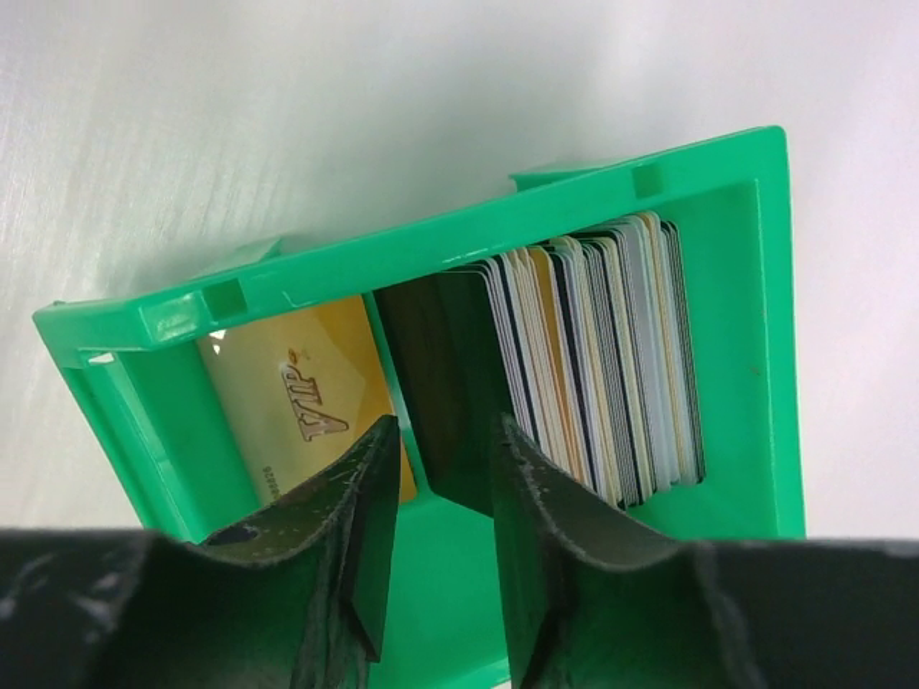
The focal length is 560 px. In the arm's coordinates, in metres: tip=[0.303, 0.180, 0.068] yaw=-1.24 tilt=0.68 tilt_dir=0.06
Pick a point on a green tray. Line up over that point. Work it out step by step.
Green tray: pixel (733, 226)
Going straight down, the gripper lands at: (421, 385)
Gap right in the image ≈ 0.069 m
Gap up in the image ≈ 0.053 m
Image right, in the arm's axes = (cos(yaw), sin(yaw)) = (cos(-1.24), sin(-1.24)) = (0.325, -0.946)
Image up, in the arm's axes = (-sin(yaw), cos(yaw)) = (0.946, 0.325)
Move = gap right · image right + gap up · image up = 0.069 · (0.325, -0.946) + 0.053 · (0.946, 0.325) = (0.073, -0.048) m
Target = tip + move = (0.303, 0.180) + (0.073, -0.048) = (0.376, 0.132) m
Length of the move = √(0.073² + (-0.048)²) = 0.087 m
Lined up before moving (within 0.02 m)? 0.087 ≥ 0.02, so no
